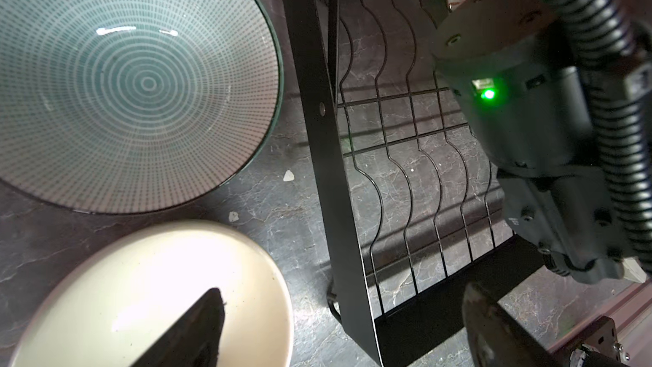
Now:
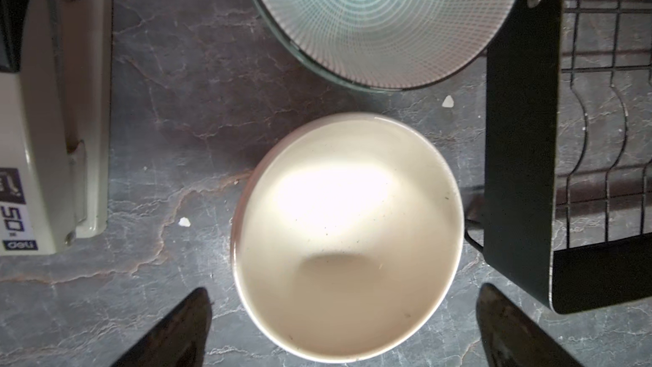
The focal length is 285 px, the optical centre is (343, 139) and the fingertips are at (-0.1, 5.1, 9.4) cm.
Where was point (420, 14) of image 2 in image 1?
[218, 119]
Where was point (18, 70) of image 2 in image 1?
out of view
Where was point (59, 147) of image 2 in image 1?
out of view
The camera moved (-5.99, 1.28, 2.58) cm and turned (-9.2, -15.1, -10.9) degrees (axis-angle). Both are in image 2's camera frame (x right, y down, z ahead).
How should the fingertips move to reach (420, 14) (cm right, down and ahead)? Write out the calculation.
Same point in image 1: (218, 119)
Lens distortion: small
With the camera's turn undone = (218, 119) rotated by (9.2, 15.1, 10.9) degrees = (307, 60)
Shift in x = 307 - 420 = -113 px
Pixels from centre = 307 - 343 = -36 px
Depth = (focal length · move right - pixels from centre · move ahead) / shift = (285 · (-5.99) - (-36) · 2.58) / (-113) = (-1707.15 - (-92.88)) / (-113) = -1614.27 / (-113) = 14.3 cm
Right of the camera ≈ 3.9 cm
Down from the camera ≈ -5.9 cm
Offset = (right, down, depth) - fingertips = (3.9, -5.9, 14.3) - (-0.1, 5.1, 9.4) = (4.0, -11.0, 4.9) cm
Between the fingers? no
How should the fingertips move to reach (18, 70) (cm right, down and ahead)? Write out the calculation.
Same point in image 1: out of view, so can't triangulate
Estimated depth ≈ 11.3 cm
Right of the camera ≈ -12.9 cm
Down from the camera ≈ -2.5 cm
Offset = (right, down, depth) - fingertips = (-12.9, -2.5, 11.3) - (-0.1, 5.1, 9.4) = (-12.8, -7.6, 1.9) cm
Between the fingers? no
